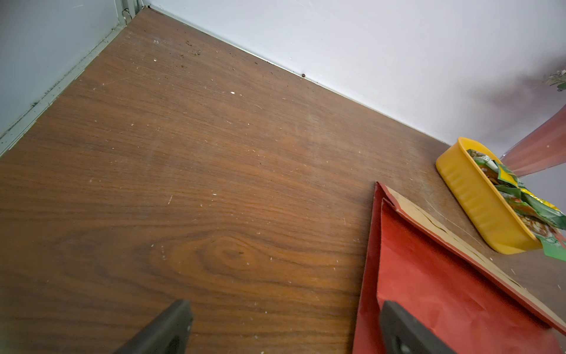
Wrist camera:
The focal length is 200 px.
Looking at the bag at pixel (429, 291) and the surface at (326, 37), the one further back is the surface at (326, 37).
The picture puts the surface at (437, 76) at a depth of 0.48 m.
From the lens, the surface at (50, 119) is about 0.19 m away.
Of the surface at (366, 75) and the surface at (115, 40), the one nearer the lens is the surface at (115, 40).
In the depth comparison of the surface at (445, 324) and the surface at (443, 168), the closer one is the surface at (445, 324).
The estimated distance from the bag at pixel (429, 291) to the surface at (326, 37) is 0.45 m.
In the real scene, the surface at (50, 119) and the surface at (115, 40) are separated by 0.16 m, point to point.
